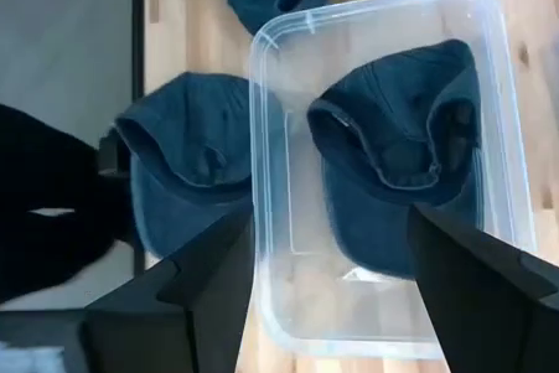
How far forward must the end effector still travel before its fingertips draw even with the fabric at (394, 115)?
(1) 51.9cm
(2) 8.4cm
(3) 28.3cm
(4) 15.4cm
3
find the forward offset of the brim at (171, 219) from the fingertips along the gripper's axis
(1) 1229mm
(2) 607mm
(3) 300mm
3
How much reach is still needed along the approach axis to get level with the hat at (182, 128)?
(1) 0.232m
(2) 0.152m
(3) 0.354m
3
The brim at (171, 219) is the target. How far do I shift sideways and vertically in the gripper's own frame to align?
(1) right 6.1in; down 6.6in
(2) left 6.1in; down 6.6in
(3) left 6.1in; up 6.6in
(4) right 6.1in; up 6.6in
2
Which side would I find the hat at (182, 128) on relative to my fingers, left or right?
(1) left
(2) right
1
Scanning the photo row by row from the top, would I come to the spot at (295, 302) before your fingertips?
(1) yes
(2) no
2
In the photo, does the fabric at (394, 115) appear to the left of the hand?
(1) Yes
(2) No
2
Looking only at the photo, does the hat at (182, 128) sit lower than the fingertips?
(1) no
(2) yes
1
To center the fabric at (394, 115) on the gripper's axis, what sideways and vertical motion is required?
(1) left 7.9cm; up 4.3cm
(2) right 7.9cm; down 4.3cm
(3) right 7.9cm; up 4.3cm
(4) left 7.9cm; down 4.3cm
2
